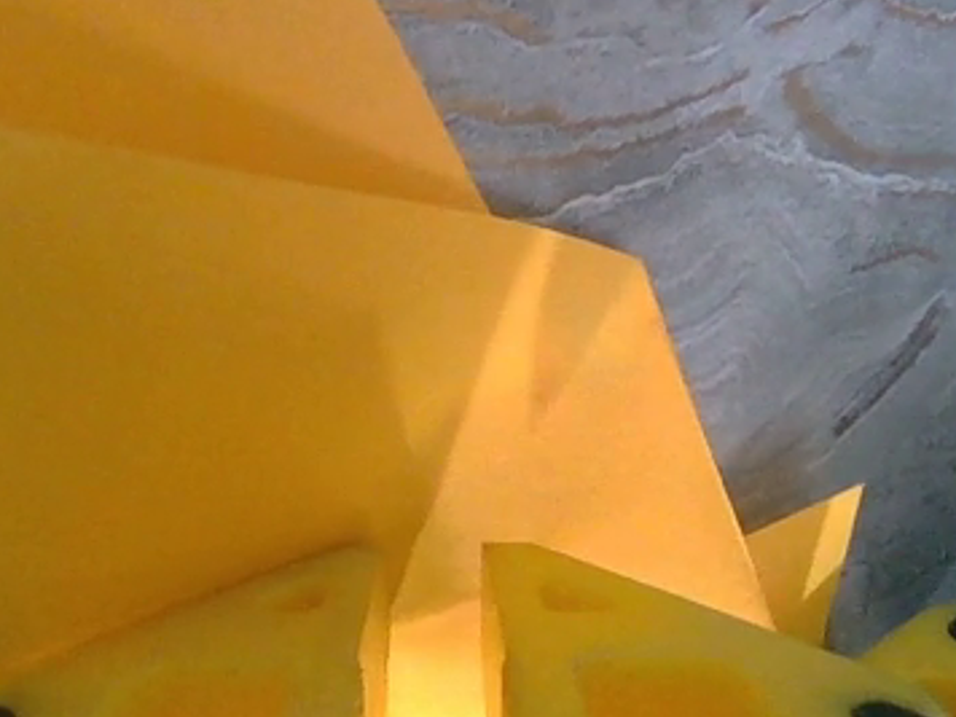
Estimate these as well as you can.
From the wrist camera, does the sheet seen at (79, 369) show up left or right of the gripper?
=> The sheet seen at (79, 369)? left.
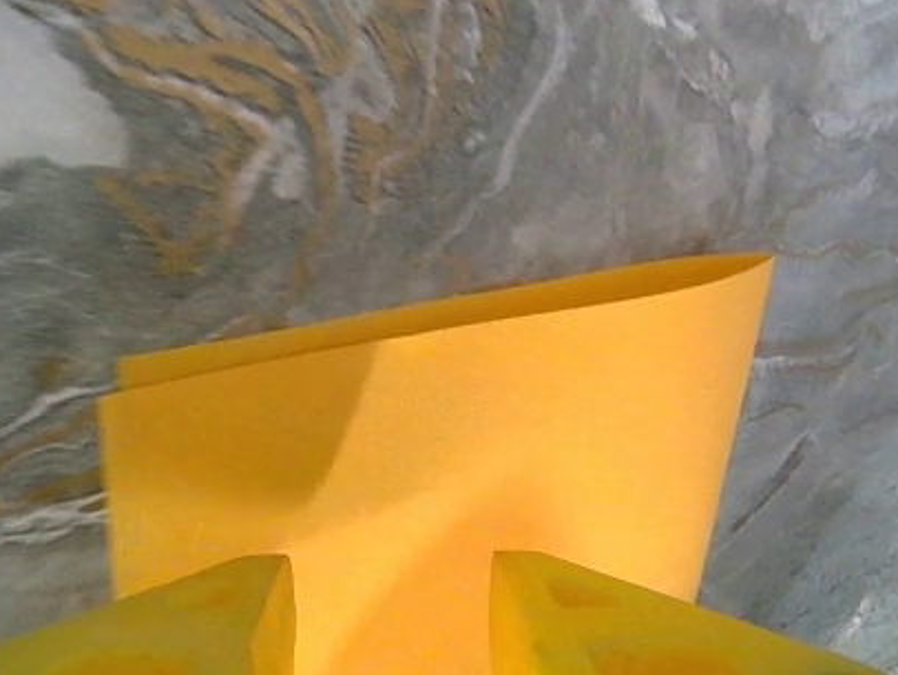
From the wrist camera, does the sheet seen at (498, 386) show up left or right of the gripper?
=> The sheet seen at (498, 386)? right.
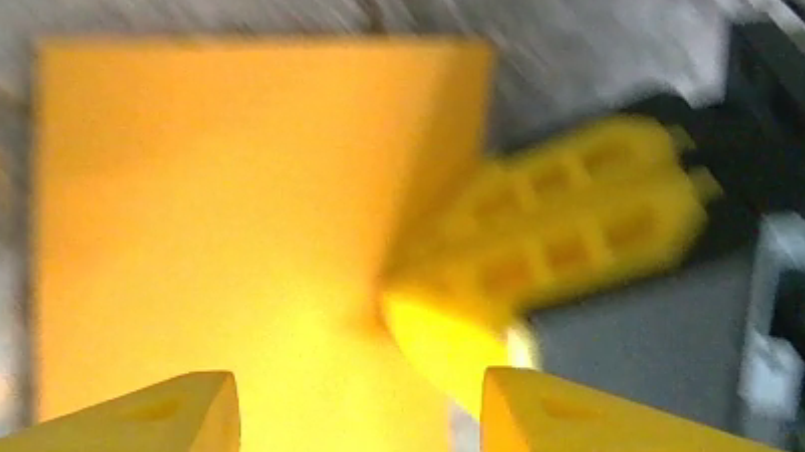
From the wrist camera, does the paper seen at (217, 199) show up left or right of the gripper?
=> The paper seen at (217, 199)? left.
